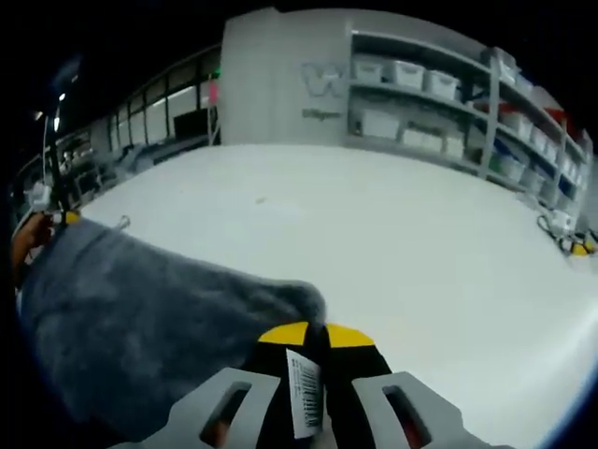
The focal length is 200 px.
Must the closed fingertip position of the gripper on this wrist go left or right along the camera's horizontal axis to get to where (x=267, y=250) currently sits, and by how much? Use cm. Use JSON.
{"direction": "left", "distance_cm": 5.5}

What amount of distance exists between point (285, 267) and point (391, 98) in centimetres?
249.7

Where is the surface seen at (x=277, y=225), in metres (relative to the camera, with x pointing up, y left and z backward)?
(0.010, 0.041, -0.232)

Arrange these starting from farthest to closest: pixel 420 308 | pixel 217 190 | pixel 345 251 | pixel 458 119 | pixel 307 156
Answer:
pixel 458 119 > pixel 307 156 > pixel 217 190 > pixel 345 251 > pixel 420 308

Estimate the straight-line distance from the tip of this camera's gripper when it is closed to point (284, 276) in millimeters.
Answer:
54

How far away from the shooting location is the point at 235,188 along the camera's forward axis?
1.116 feet

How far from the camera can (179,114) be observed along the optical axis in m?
2.767

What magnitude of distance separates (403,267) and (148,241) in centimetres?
30.3

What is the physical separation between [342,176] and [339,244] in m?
0.248

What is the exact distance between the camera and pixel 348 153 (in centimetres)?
63.8

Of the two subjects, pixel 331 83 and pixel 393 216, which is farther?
pixel 331 83

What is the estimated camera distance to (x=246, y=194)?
314mm

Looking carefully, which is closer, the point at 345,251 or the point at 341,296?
the point at 341,296

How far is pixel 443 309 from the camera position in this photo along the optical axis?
0.431ft

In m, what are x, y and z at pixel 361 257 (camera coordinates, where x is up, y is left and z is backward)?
(-0.023, -0.048, -0.188)

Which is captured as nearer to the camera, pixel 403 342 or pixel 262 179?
pixel 403 342

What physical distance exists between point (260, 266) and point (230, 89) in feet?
9.313

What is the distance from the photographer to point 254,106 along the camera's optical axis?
2.114 metres

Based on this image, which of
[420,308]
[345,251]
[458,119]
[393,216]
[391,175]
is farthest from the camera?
[458,119]

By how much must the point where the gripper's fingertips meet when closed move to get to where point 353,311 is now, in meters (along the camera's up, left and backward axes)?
(-0.001, -0.020, -0.009)

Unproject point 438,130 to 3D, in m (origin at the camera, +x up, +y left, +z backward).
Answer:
(1.277, -1.565, -1.827)

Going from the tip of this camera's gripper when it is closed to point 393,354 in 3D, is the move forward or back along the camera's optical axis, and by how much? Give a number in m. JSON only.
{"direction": "back", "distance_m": 0.023}

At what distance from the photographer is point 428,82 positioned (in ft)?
3.823

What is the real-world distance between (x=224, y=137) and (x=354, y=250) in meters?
2.870

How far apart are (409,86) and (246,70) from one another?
6.488ft

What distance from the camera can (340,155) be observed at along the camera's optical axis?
0.601m

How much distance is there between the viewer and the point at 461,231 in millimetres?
237
